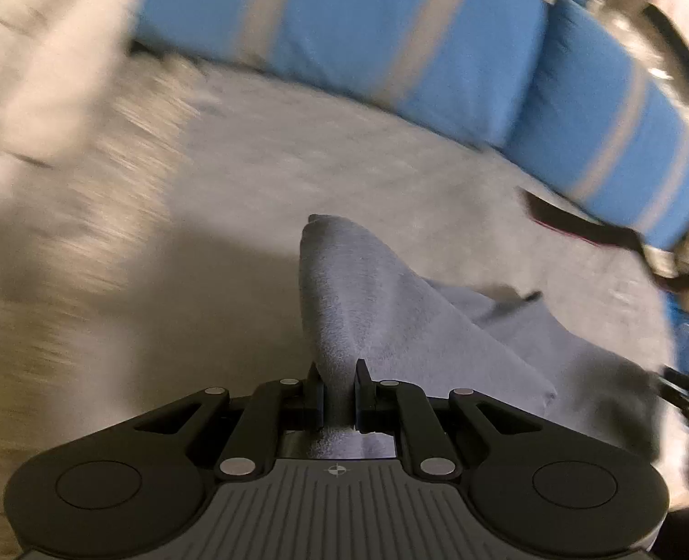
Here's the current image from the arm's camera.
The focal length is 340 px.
the surface at <554, 372> depth value - 0.317 m
measured depth of the surface at <265, 455> - 0.061 m
nearest to cam (the surface at <574, 109>|the surface at <225, 169>) - The surface at <225, 169>
the surface at <120, 64> observed depth - 0.325 m
viewer distance to the surface at <113, 89> - 0.309 m
depth of the surface at <97, 325> - 0.215 m
3D dist the surface at <120, 64> to the surface at <574, 109> - 0.695 m
